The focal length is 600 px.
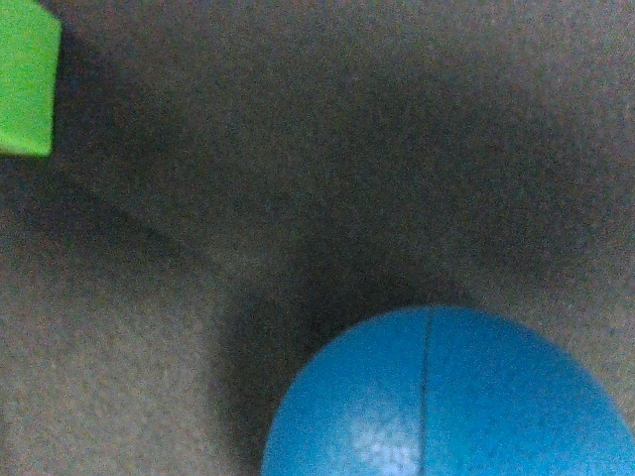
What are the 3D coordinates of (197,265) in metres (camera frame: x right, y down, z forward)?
(-0.027, 0.006, 0.136)

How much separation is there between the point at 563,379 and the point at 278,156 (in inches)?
3.00

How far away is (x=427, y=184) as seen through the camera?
135 millimetres

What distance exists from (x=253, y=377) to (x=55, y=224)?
57 millimetres

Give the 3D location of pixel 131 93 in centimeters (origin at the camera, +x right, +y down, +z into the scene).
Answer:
(-4.2, -3.3, 13.7)

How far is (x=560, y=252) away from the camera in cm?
13.3

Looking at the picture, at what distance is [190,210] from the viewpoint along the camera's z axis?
13.6 cm

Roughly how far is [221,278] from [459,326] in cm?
6.0

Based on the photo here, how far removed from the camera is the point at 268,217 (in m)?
0.136

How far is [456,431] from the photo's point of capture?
0.079 metres

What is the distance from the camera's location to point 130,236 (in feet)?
0.449

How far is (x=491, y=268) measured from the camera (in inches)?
5.27

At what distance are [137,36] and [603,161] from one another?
10.7cm

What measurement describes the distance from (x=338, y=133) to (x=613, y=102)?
6.0 centimetres

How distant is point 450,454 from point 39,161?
0.361 ft

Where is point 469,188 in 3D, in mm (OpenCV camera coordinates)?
(34, -11, 134)

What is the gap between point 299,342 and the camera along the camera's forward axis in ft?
0.443

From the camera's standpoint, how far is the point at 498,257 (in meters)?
0.134
